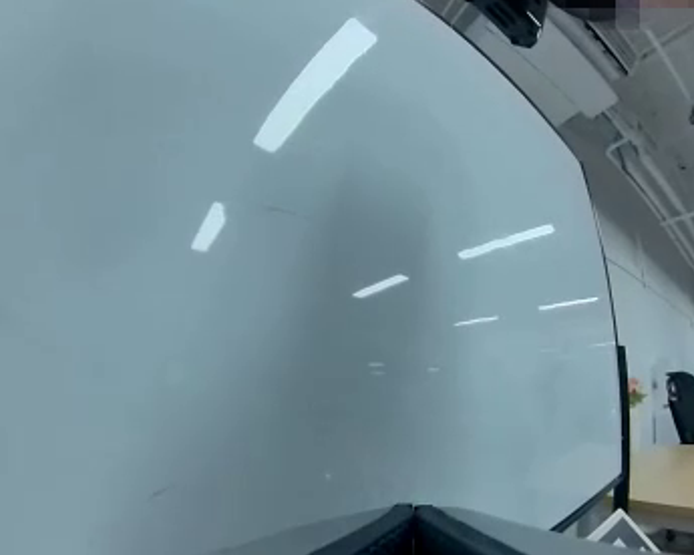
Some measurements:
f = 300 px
> Which is farther away in this picture, the spot at pixel (169, 198) or the spot at pixel (656, 179)? Return JSON.
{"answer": "spot at pixel (656, 179)"}
> What's the additional depth of the spot at pixel (646, 278) compared with the spot at pixel (248, 523)? Use mm. Return JSON.
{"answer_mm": 2104}
> What's the camera depth reading for the spot at pixel (129, 427)? Use mm. Return JSON.
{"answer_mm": 133}
> How far away does the spot at pixel (184, 310) sit from the point where this was shot? Use mm. Return JSON.
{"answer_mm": 168}
